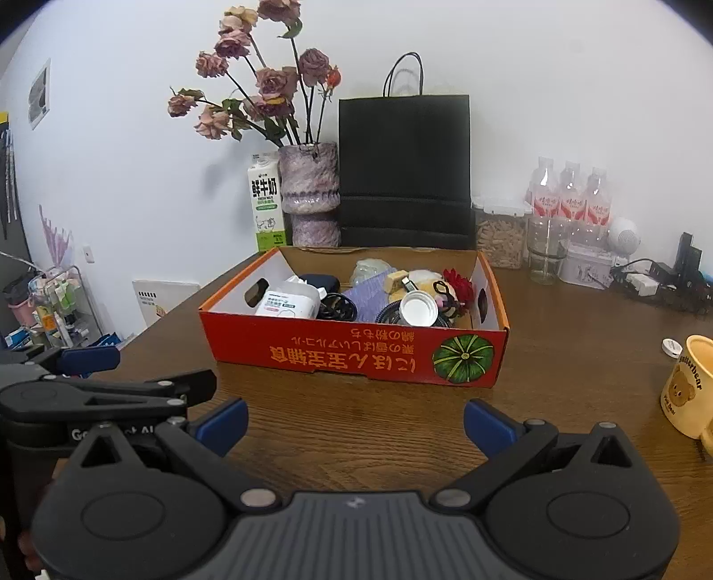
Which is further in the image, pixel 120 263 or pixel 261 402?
pixel 120 263

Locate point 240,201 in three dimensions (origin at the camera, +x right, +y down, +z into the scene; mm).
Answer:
(-322, -331, 829)

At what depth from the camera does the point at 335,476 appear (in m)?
0.24

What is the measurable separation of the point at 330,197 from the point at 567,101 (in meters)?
0.55

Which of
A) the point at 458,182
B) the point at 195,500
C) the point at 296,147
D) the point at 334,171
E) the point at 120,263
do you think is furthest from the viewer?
the point at 120,263

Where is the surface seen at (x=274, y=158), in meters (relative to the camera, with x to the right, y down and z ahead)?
(-0.187, -0.368, 0.665)

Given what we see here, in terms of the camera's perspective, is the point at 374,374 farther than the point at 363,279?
No

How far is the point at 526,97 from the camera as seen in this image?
1.620 ft

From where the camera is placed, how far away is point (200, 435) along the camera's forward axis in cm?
9.2

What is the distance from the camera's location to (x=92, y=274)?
4.141ft

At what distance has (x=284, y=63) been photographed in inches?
23.50

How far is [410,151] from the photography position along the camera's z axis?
21.33 inches

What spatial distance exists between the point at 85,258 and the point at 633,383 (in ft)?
6.51

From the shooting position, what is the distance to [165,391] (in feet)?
0.38

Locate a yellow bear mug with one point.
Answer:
(691,388)

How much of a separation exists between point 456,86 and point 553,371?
0.57 meters

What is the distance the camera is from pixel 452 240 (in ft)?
1.95

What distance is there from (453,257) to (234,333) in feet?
1.08
